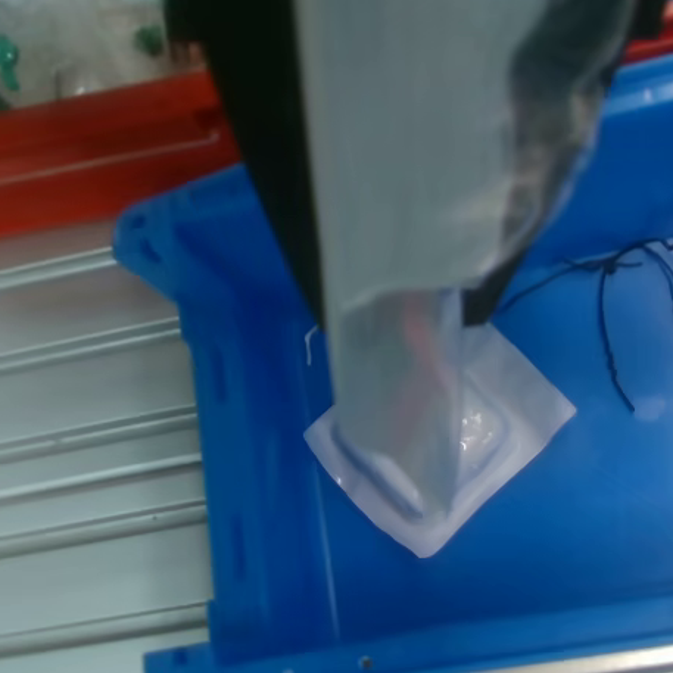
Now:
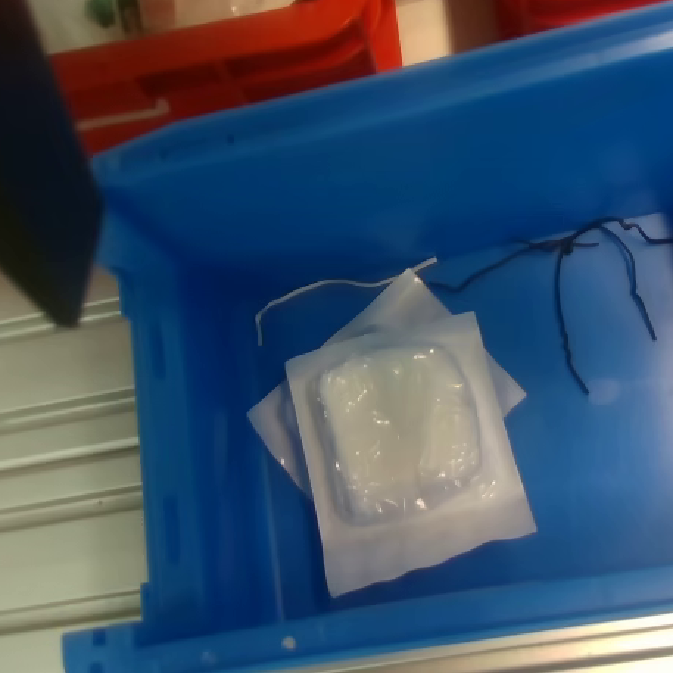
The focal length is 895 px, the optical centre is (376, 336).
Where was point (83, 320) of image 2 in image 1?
[134, 340]
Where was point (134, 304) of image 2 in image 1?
[194, 329]
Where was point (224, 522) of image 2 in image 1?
[283, 539]
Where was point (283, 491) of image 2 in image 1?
[334, 507]
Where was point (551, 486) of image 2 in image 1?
[598, 502]
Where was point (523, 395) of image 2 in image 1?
[573, 411]
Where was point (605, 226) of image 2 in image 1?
[648, 246]
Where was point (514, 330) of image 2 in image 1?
[559, 349]
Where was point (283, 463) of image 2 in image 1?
[339, 481]
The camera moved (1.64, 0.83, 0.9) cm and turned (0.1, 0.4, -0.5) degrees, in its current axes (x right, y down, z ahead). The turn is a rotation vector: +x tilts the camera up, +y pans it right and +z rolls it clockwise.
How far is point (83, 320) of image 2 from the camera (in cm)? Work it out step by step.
Match in image 1: (134, 340)
Lens distortion: small
Corrected for the turn = (134, 340) rotated by (-0.1, -0.4, 0.5) degrees = (127, 339)
Disparity in x = 127 - 83 = 44 px
Pixels from centre = 127 - 376 = -249 px
Depth = (focal length * move right - pixels from centre * move ahead) / disparity = (895 * 1.64 - (-249) * 0.9) / 44 = (1467.8 - (-224.1)) / 44 = 1691.9 / 44 = 38.5 cm
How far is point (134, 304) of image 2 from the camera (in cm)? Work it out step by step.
Match in image 1: (194, 329)
Lens distortion: small
Corrected for the turn = (194, 329) rotated by (-0.1, -0.4, 0.5) degrees = (188, 329)
Disparity in x = 188 - 134 = 54 px
Pixels from centre = 188 - 376 = -188 px
Depth = (focal length * move right - pixels from centre * move ahead) / disparity = (895 * 1.64 - (-188) * 0.9) / 54 = (1467.8 - (-169.2)) / 54 = 1637 / 54 = 30.3 cm
